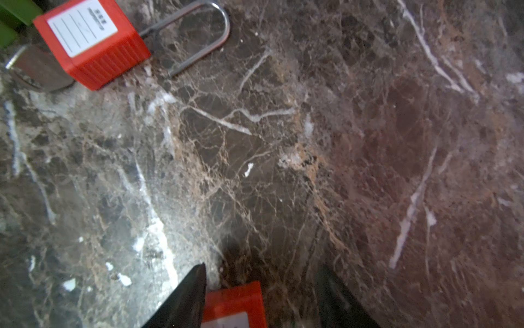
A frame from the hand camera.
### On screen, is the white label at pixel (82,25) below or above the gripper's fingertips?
Above.

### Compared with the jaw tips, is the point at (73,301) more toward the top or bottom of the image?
Bottom.

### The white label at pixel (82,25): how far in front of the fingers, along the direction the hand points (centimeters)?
7.2 centimeters.

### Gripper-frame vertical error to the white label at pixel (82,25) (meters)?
0.109 meters up.

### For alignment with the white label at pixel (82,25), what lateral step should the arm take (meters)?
0.102 meters to the left.

